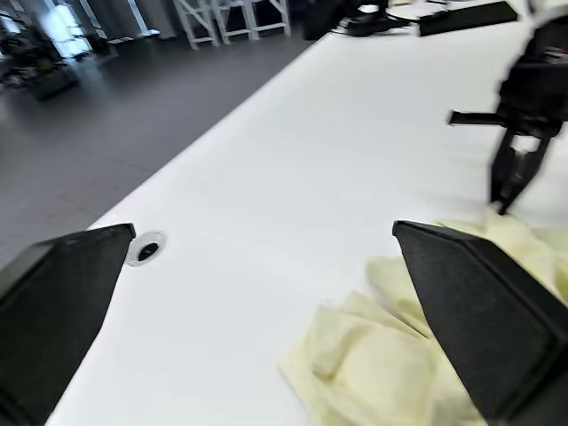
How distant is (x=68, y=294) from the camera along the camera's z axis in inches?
2.66

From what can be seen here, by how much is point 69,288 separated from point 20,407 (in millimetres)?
26

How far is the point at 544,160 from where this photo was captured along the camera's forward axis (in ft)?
0.78

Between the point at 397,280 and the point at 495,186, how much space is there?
5.54 inches

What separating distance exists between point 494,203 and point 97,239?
34.0 cm

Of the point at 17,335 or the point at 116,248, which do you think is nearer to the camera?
the point at 17,335

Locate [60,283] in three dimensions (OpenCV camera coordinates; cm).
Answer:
(-5.5, 1.4, 6.5)

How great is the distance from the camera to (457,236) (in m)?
0.07

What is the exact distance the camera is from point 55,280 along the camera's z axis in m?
0.06

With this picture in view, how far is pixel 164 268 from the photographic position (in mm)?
343

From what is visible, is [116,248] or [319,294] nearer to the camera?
[116,248]

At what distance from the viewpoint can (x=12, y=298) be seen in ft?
0.17

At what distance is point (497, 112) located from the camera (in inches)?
10.13

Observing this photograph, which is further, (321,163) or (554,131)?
(321,163)

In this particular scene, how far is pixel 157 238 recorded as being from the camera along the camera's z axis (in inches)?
15.22

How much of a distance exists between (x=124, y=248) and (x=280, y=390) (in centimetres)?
18.5

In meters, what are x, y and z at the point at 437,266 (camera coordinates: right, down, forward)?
(0.042, 0.011, 0.075)

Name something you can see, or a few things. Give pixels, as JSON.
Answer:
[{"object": "T-shirt", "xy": [391, 355]}]
